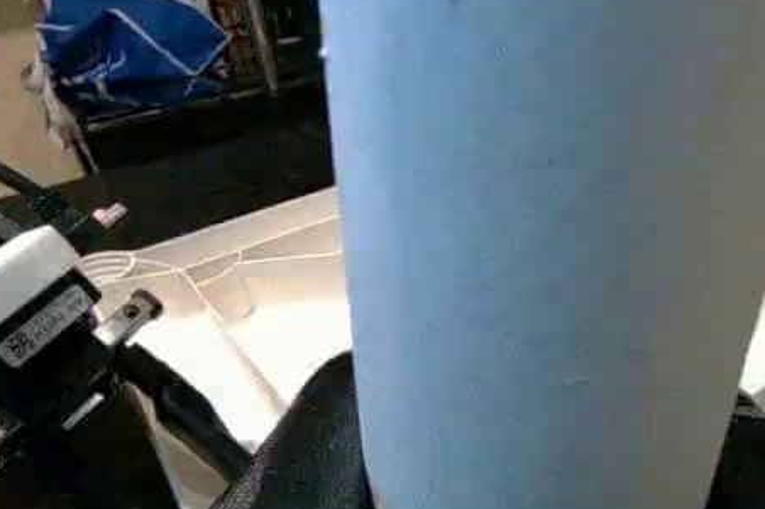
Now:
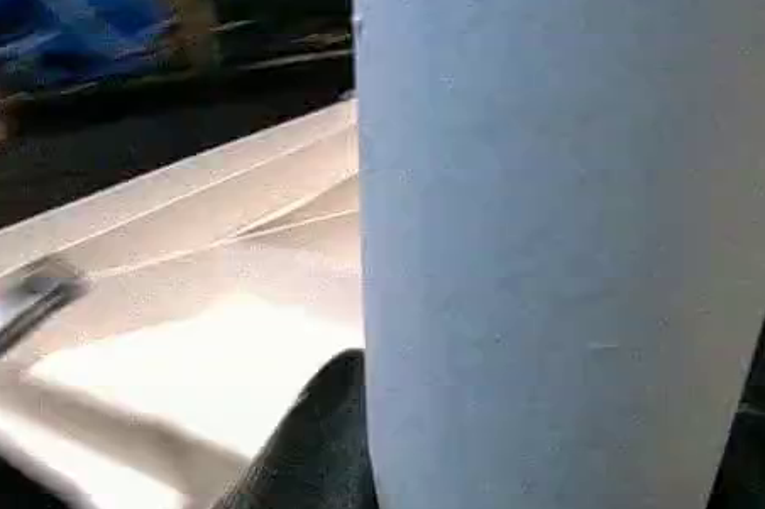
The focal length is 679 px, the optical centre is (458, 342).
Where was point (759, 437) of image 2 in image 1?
on the gripper
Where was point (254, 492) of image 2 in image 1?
on the gripper
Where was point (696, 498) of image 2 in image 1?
on the gripper
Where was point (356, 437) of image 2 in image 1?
on the gripper
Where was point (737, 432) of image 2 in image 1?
on the gripper
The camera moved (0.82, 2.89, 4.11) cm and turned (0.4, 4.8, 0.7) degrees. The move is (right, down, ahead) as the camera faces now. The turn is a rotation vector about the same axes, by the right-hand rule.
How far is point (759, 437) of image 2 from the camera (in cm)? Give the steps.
Match in image 1: it moves with the camera, so can't triangulate
Estimated depth ≈ 7.4 cm
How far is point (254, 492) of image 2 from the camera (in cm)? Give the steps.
Match in image 1: it moves with the camera, so can't triangulate
Estimated depth ≈ 6.3 cm
